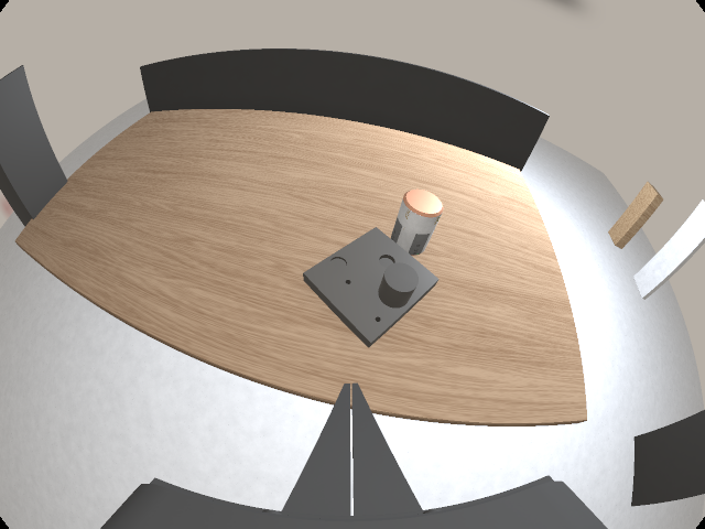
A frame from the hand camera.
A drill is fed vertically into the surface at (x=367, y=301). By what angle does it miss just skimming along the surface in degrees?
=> 90
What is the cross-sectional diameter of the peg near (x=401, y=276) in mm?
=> 53
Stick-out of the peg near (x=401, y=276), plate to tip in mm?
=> 49
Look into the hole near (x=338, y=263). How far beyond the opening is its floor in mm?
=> 5
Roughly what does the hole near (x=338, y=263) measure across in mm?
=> 30
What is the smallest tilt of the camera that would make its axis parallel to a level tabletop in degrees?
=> 52
